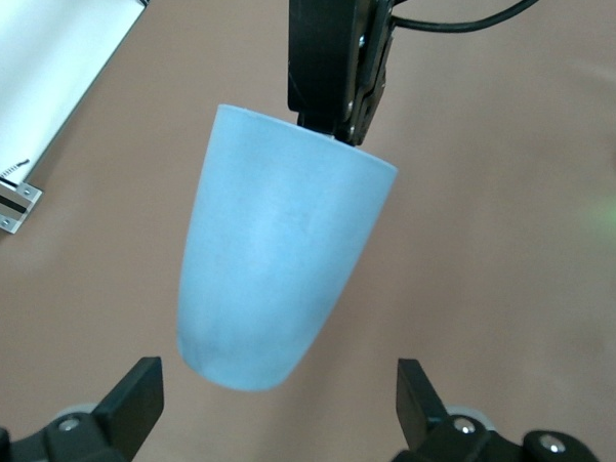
Prompt: How far into the scene is the spot at pixel 433,288, counting from the camera?
Response: 634 millimetres

Prompt: How far does the spot at pixel 173,160 lie from the point of view of this shot?
Response: 666 millimetres

Prompt: What's the camera's distance to the spot at pixel 28,298?
Response: 595 millimetres

